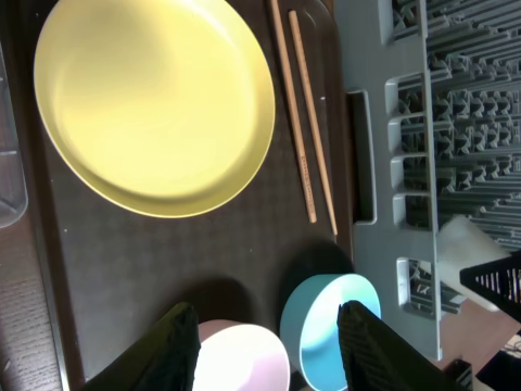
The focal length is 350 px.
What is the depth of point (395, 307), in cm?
39.6
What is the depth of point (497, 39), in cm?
56.3
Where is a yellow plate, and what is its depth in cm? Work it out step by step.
Position in the image: (154, 87)
Edges: (39, 108), (274, 108)
Apparent size = 274 - 39 = 235 px
Physical size ≈ 18.4 cm
Distance = focal length × physical size / apparent size = 350 × 18.4 / 235 = 27.4 cm
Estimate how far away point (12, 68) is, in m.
0.220
